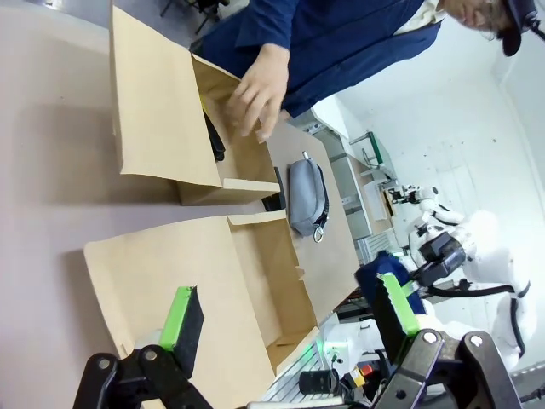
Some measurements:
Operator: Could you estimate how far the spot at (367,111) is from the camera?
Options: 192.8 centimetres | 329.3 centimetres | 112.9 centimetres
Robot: 329.3 centimetres
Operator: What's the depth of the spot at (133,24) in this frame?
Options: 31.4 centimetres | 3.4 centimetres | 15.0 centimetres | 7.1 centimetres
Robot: 31.4 centimetres
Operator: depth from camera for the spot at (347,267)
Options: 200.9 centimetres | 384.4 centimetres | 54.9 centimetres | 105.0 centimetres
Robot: 105.0 centimetres
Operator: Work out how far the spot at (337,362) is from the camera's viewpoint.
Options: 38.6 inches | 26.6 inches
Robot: 38.6 inches
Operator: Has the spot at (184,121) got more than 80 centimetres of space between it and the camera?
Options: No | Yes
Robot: No
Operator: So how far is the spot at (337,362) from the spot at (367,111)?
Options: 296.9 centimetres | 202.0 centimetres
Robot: 296.9 centimetres
